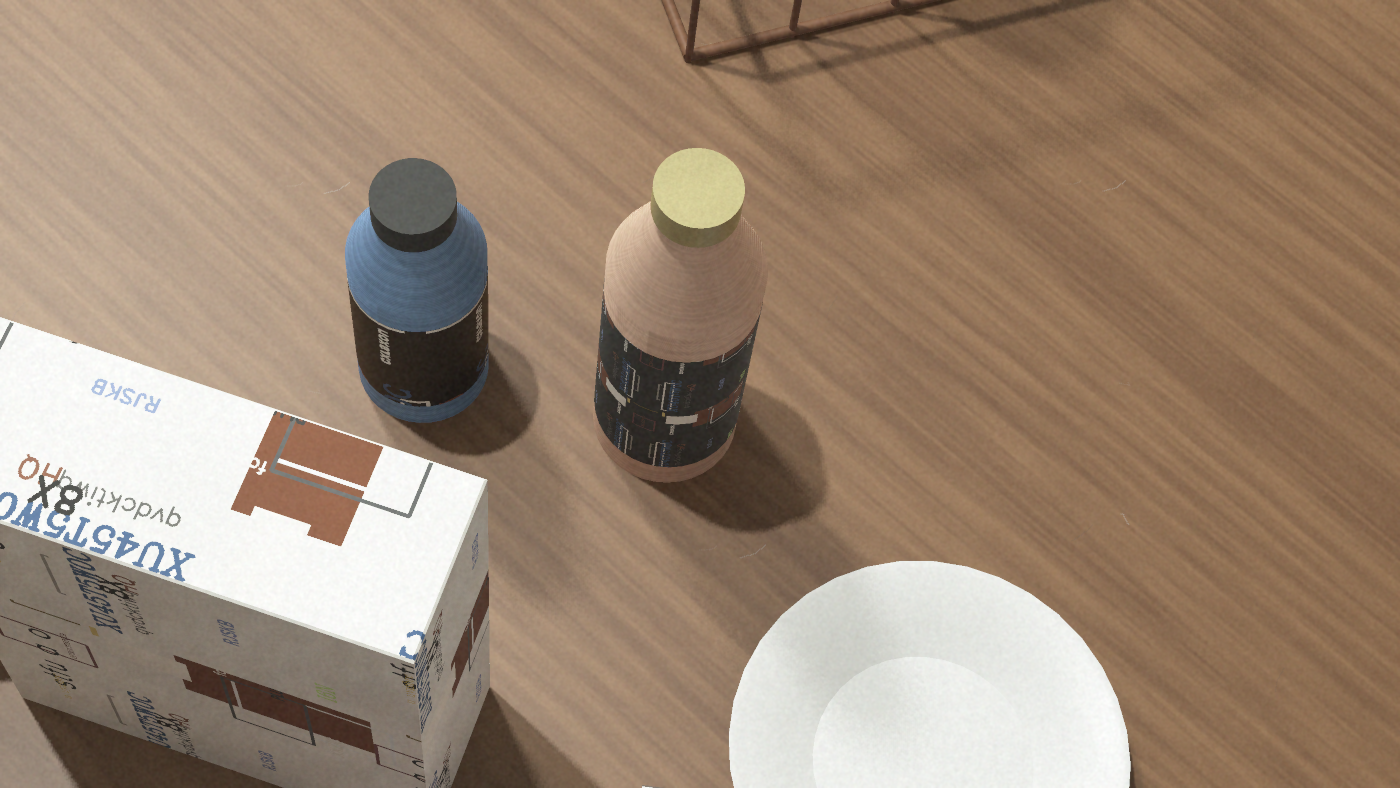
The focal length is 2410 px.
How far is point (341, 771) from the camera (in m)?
0.819
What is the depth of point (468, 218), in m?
0.854
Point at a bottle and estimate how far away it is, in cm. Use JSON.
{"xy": [418, 294], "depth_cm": 84.2}
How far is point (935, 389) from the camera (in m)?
0.954
